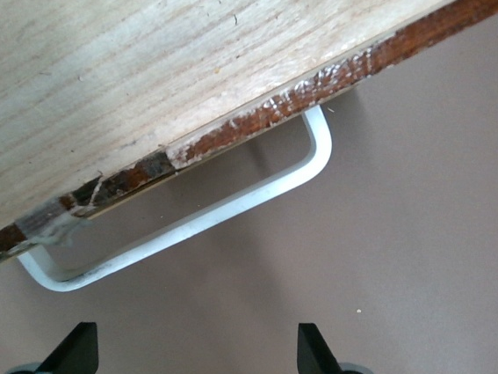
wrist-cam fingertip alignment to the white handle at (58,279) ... 8 cm to the left / 2 cm up
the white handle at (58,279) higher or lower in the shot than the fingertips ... higher
